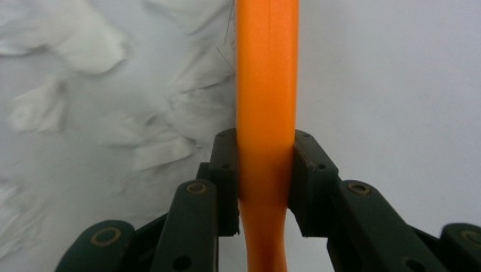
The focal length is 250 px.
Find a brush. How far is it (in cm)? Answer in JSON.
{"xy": [267, 85], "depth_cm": 8.6}
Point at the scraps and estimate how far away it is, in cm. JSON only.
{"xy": [61, 39], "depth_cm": 14.2}
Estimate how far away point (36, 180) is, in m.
0.15
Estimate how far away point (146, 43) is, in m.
0.16
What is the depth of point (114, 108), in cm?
15.3
